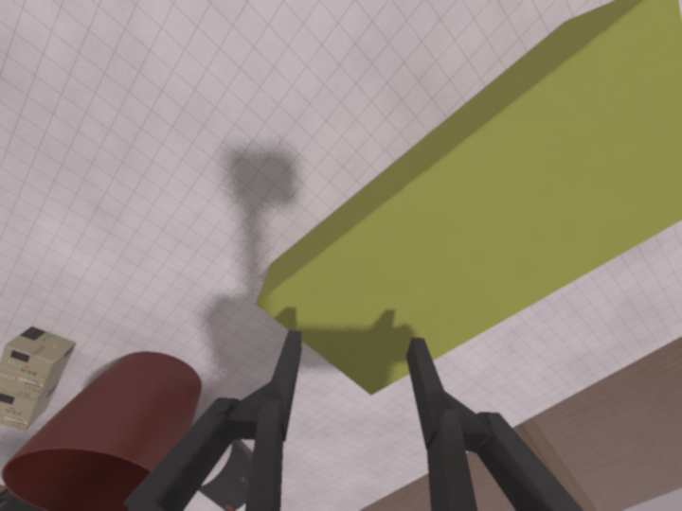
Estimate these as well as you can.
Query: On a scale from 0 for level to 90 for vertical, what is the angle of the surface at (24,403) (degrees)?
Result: 0
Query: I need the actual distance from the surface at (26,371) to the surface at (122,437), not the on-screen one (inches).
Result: 4.2
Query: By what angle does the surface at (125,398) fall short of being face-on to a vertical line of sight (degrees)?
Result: 84
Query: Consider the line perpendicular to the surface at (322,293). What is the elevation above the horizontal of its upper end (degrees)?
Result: 90
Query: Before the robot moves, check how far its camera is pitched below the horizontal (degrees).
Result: 63
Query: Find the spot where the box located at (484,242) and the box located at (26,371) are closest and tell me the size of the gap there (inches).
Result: 6.7
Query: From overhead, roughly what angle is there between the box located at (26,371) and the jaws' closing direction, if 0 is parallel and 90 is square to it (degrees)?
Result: 56
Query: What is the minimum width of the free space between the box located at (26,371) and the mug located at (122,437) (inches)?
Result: 1.0
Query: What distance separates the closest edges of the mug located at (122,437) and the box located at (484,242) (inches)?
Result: 4.5
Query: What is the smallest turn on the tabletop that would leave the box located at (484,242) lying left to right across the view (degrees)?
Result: 40
